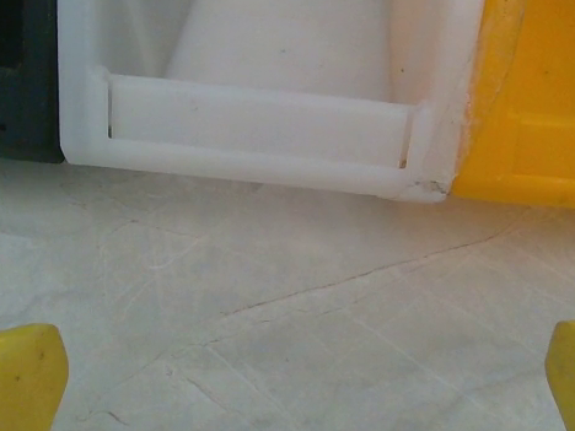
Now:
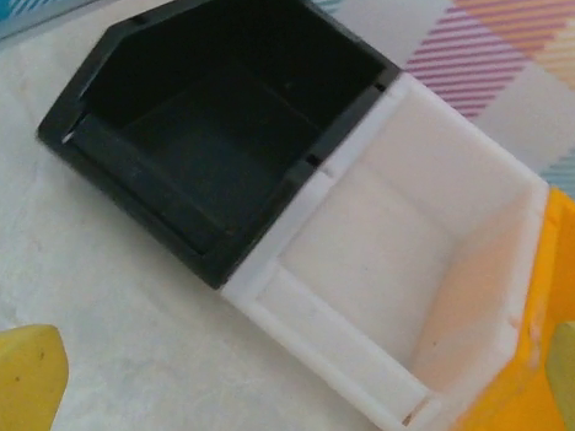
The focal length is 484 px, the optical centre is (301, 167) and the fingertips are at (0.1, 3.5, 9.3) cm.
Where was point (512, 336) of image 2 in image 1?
out of view
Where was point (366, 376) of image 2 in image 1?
[317, 139]
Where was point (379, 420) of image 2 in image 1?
[366, 184]
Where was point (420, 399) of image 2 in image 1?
[404, 123]
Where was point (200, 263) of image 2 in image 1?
[17, 142]
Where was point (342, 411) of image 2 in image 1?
[329, 211]
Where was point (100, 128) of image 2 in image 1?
out of view
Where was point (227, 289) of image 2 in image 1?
[67, 148]
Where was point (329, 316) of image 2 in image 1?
[223, 95]
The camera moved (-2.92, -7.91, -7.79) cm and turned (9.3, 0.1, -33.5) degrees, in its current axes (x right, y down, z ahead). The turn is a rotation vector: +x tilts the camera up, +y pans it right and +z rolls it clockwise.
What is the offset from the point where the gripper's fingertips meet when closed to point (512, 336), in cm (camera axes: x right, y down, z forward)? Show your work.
In image 1: out of view, so can't triangulate
Estimated depth ≈ 21.9 cm
Right of the camera ≈ 9.7 cm
Down from the camera ≈ 7.7 cm
Offset = (right, down, depth) - fingertips = (9.7, 7.7, 21.9) - (0.1, 3.5, 9.3) = (9.6, 4.2, 12.6) cm
If I closed now, would that point be between the fingertips? no
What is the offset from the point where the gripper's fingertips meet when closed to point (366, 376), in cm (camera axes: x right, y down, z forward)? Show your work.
In image 1: (317, 139)
Lens distortion: small
With the camera's turn undone = (317, 139) rotated by (-9.3, -0.1, 33.5) degrees = (307, 227)
Disparity in y = 227 - 376 = -149 px
Pixels from centre = 227 - 167 = 60 px
Depth = (focal length · move down - pixels from centre · move ahead) / disparity = (484 · (-7.91) - 60 · (-7.79)) / (-149) = (-3828.44 - (-467.4)) / (-149) = -3361.04 / (-149) = 22.6 cm
Right of the camera = (x - centre x) · depth / focal length = (366 - 301) · 22.6 / 484 = 3.0 cm
Down from the camera = (y - centre y) · depth / focal length = (376 - 167) · 22.6 / 484 = 9.8 cm
Offset = (right, down, depth) - fingertips = (3.0, 9.8, 22.6) - (0.1, 3.5, 9.3) = (2.9, 6.3, 13.3) cm
If I closed now, would that point be between the fingertips? no
